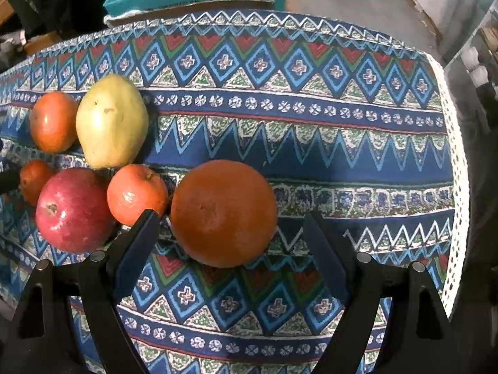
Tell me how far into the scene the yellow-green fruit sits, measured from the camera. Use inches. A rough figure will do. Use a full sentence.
Along the camera's viewing axis, the yellow-green fruit is 5 in out.
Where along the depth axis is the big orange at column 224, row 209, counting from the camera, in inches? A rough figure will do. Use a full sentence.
The camera is separated from the big orange at column 224, row 209 by 4 in.
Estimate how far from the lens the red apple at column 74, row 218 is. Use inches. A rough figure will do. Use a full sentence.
The estimated depth of the red apple at column 74, row 218 from the camera is 5 in.
